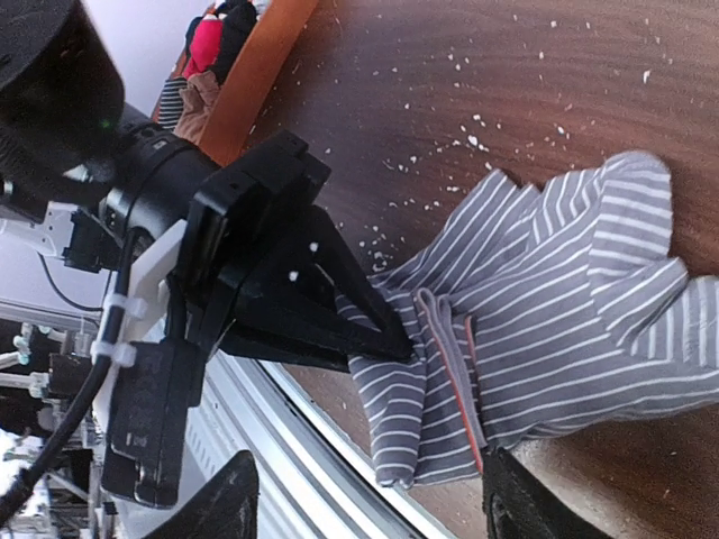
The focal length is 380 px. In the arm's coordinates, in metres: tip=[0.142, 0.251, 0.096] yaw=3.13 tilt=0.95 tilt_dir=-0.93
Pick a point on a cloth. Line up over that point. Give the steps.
Cloth: pixel (547, 303)
Going straight down, the gripper lands at: (468, 439)
Gap right in the picture ≈ 0.031 m
Gap up in the picture ≈ 0.051 m
Picture right, in the arm's axes = (cos(yaw), sin(yaw)) = (cos(3.13), sin(3.13)) = (-1.000, 0.012)
Picture up, in the arm's axes = (-sin(yaw), cos(yaw)) = (-0.012, -1.000)
Move = gap right * picture right + gap up * picture up = 0.031 * (-1.000, 0.012) + 0.051 * (-0.012, -1.000) = (-0.032, -0.051) m
Goal = tip + move = (0.142, 0.251) + (-0.032, -0.051) = (0.110, 0.200) m
Distance to move = sqrt((-0.032)^2 + (-0.051)^2) = 0.060 m
Lined up already (within 0.02 m)? 0.060 >= 0.02, so no
